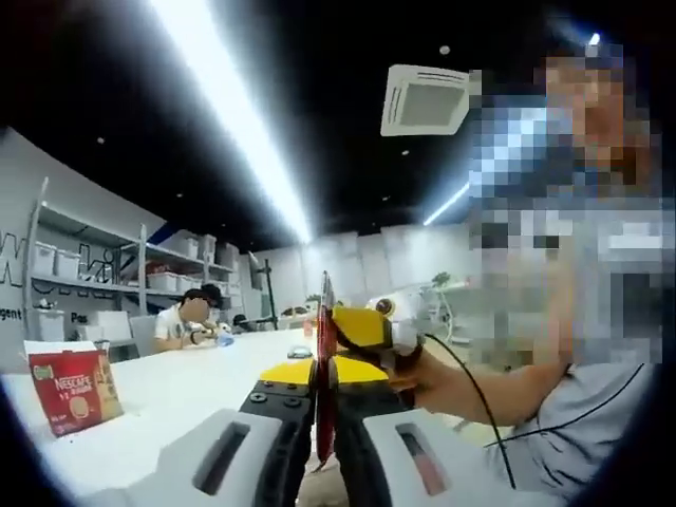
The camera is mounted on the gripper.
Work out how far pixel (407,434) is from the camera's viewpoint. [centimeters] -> 5.4
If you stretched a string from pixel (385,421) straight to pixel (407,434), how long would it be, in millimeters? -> 11
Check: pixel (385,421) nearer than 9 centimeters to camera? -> yes
